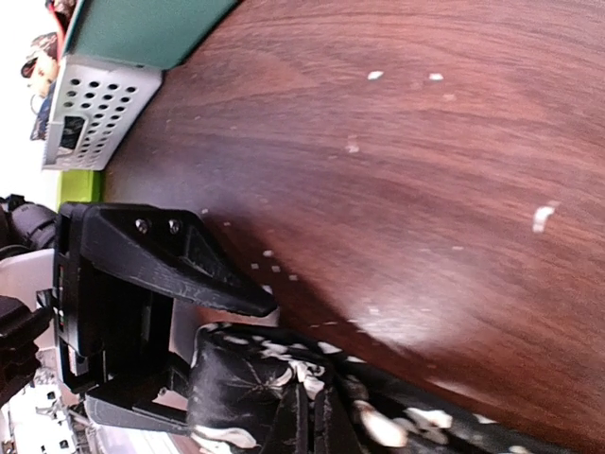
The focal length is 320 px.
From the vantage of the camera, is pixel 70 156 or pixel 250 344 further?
pixel 70 156

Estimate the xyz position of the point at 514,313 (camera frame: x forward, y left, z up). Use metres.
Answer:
(0.067, -0.052, -0.022)

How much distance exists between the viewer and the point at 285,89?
0.406 ft

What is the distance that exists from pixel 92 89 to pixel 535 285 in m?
0.277

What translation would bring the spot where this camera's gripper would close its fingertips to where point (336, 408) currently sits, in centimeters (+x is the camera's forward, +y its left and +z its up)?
(-1.8, -0.6, 0.7)

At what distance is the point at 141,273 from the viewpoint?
10.6 centimetres

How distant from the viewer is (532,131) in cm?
6.4

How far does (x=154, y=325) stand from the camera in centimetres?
15.8

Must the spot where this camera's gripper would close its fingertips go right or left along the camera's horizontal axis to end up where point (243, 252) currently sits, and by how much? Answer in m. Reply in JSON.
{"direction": "left", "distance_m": 0.030}

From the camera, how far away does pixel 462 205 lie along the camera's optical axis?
0.078m

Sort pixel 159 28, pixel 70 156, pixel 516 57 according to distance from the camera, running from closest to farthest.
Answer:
1. pixel 516 57
2. pixel 159 28
3. pixel 70 156

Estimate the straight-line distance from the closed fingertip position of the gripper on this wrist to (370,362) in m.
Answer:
0.021

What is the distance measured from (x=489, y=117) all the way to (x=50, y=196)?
793 millimetres

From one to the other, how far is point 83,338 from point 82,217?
55 mm

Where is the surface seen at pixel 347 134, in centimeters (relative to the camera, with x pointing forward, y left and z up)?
(10.3, -1.3, 3.0)

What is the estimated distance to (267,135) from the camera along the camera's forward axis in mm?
131

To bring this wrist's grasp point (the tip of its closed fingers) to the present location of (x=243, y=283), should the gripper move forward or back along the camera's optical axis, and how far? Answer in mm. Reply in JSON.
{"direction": "forward", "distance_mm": 32}

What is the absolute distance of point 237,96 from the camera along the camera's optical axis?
14.7 cm

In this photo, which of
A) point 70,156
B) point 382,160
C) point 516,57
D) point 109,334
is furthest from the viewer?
point 70,156

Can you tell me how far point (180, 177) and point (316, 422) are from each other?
0.528 feet

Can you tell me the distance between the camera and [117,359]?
0.138 m

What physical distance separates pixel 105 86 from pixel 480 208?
25.0 cm

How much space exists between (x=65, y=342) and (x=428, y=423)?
0.534 feet

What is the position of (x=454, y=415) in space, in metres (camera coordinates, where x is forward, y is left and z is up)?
(0.072, -0.041, -0.053)

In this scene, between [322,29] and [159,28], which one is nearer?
[322,29]

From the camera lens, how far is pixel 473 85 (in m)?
0.074

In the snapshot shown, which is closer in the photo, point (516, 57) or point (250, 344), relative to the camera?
point (516, 57)
